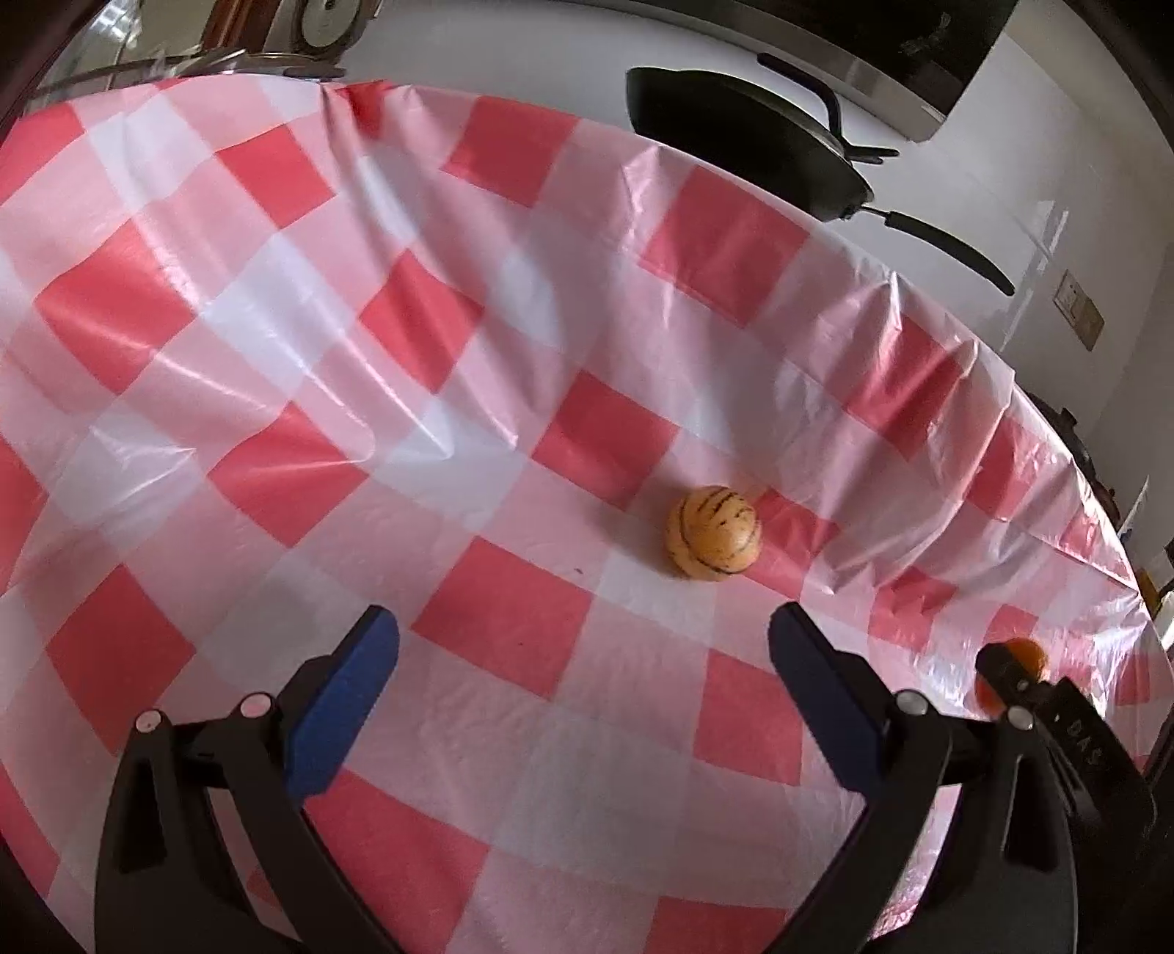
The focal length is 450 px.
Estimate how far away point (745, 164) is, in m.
0.337
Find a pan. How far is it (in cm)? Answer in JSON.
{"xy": [742, 140], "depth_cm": 31.3}
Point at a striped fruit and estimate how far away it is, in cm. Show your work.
Position in the image: (712, 533)
Opposite edges: (664, 536), (761, 530)
Apparent span = √((761 − 664)² + (536 − 530)²) = 97 px
Real span ≈ 4.5 cm
Distance = focal length × real span ÷ apparent span = 450 × 4.5 ÷ 97 = 20.9 cm
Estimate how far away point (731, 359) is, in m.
0.189
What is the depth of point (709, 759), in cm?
14.3
